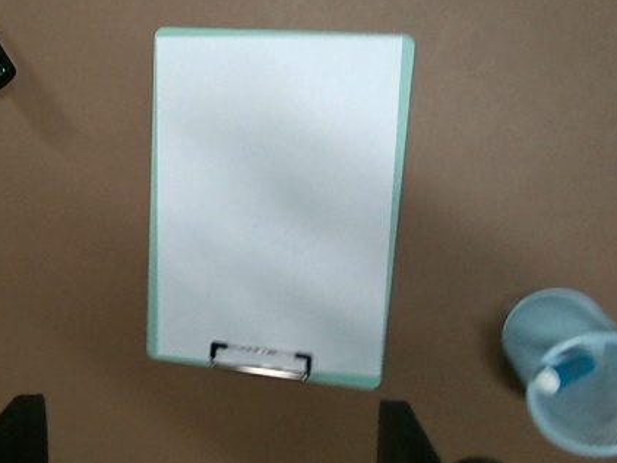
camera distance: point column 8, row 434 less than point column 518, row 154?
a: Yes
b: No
a

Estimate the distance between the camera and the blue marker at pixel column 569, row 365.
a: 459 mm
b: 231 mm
a

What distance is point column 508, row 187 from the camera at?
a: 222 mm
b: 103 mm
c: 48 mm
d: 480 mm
d

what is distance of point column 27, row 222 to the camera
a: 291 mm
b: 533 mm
b

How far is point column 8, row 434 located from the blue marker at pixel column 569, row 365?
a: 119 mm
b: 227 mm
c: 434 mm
c

